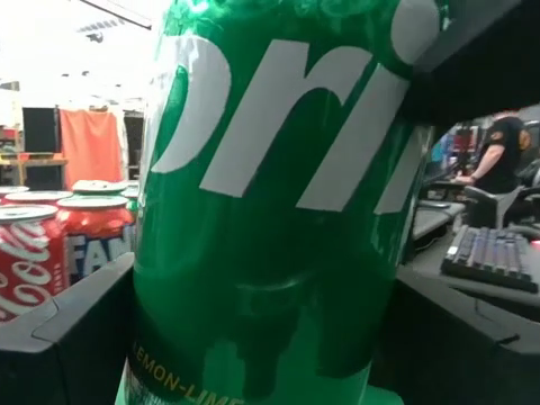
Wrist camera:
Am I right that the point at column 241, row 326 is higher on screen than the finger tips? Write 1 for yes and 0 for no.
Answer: 0
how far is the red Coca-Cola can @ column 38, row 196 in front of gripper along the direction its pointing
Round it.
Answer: Approximately 8 inches
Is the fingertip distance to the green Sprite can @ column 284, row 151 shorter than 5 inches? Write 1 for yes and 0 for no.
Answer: 1
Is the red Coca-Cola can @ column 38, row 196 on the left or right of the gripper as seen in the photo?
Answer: Left
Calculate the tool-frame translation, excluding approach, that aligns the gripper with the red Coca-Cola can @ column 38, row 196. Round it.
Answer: Left by 7 inches and down by 2 inches
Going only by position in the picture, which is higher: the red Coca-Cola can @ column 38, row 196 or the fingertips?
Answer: The red Coca-Cola can @ column 38, row 196
